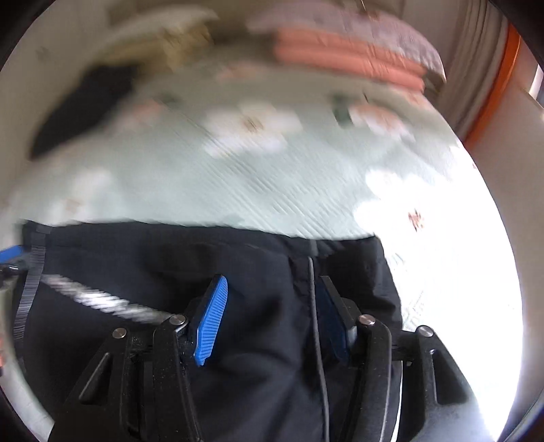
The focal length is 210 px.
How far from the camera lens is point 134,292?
18.4 centimetres

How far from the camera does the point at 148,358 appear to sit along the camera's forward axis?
0.060 metres

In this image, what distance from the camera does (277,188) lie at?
30.0 cm

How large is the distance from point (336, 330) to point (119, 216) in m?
0.341

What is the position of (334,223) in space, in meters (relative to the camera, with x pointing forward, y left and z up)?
(0.272, -0.084, 0.002)

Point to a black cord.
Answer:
(316,323)

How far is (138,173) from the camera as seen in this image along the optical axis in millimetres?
316

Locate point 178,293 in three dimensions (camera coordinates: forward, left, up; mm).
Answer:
(188, 95, -70)

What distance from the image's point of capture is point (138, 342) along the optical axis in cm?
6.3

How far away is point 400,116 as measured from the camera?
438 mm

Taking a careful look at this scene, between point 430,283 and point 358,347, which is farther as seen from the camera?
point 430,283

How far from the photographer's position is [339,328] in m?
0.079

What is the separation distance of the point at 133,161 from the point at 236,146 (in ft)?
0.702

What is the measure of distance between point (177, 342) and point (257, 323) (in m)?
0.125

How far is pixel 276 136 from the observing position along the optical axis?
0.359 meters

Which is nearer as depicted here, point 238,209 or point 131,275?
point 131,275

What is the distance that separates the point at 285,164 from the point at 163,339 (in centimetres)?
30.3

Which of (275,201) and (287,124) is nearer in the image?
(275,201)
